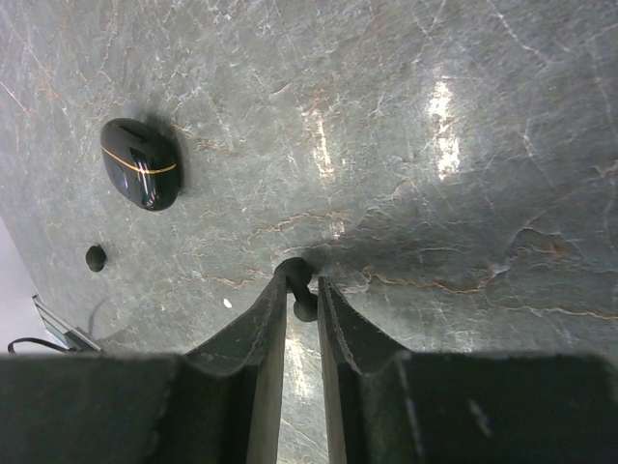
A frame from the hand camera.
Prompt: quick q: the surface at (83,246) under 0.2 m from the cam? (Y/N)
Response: N

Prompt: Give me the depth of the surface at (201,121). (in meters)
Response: 0.175 m

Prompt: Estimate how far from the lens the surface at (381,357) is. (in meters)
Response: 0.074 m

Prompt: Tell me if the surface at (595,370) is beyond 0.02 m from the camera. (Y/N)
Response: Y

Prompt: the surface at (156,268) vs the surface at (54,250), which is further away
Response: the surface at (54,250)

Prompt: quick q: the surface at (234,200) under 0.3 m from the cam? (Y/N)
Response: Y

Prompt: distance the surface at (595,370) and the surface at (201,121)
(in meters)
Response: 0.173 m

